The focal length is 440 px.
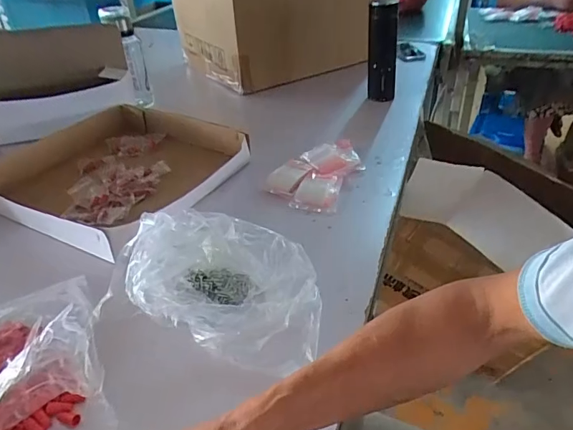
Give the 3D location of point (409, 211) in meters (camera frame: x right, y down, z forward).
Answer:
(0.267, -0.009, 0.945)

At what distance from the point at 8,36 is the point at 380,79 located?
85.8 centimetres

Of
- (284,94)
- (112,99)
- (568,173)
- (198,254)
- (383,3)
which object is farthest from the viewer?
(568,173)

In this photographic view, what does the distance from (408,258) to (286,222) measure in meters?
0.550

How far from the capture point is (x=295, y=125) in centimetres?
125.2

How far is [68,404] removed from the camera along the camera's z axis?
454 mm

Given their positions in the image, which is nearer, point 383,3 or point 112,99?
point 112,99

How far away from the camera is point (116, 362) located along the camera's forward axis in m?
0.533

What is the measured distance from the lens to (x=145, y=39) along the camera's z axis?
71.35 inches

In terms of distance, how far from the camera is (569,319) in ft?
0.984

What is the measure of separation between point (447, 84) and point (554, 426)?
1.239 m

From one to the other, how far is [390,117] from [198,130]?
0.530 meters

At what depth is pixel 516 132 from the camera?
2.286 metres

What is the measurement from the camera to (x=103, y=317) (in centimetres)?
55.5

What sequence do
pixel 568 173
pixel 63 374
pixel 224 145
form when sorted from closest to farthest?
pixel 63 374
pixel 224 145
pixel 568 173

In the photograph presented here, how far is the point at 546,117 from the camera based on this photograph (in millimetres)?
1947

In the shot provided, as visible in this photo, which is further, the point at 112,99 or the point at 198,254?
the point at 112,99

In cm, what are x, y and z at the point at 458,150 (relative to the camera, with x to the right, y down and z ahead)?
(48.8, -18.2, 122.7)

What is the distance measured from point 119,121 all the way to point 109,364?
1.882 feet

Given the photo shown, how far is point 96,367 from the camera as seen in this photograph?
44.0 cm

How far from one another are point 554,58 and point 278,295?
57.35 inches

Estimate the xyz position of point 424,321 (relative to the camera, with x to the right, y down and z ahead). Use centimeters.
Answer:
(11.6, 8.9, 36.5)
